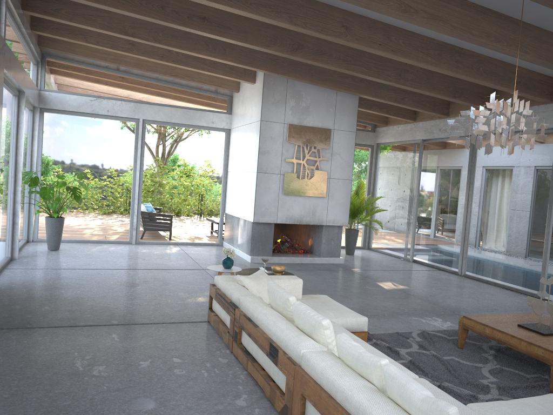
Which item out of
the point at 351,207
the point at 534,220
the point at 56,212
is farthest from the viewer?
the point at 351,207

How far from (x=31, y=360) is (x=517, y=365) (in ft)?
14.0

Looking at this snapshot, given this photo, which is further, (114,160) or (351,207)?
(351,207)

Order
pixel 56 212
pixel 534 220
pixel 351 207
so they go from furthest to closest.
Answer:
pixel 351 207
pixel 56 212
pixel 534 220

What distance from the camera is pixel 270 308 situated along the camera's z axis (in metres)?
3.91

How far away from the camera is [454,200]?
9669mm

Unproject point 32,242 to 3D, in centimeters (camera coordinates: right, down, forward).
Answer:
(-486, 69, 955)

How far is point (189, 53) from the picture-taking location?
7856 mm

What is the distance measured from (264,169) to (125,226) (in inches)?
136

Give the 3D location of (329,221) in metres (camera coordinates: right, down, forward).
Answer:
(1.07, 0.28, 9.62)

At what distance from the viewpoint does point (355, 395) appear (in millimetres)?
2415

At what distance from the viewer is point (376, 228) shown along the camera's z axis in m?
10.9

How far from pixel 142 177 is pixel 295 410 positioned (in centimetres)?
816

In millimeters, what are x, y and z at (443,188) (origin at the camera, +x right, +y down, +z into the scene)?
(3491, -400, 10003)

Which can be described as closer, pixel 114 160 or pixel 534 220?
pixel 534 220

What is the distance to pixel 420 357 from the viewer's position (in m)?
4.51

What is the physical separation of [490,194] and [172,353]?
6.88 m

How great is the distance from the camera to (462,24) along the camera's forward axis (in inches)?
212

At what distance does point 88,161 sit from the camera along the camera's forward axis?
391 inches

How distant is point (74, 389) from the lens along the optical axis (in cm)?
336

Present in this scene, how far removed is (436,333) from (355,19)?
4002mm

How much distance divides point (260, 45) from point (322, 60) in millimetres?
1026

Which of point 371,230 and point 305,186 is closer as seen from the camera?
point 305,186
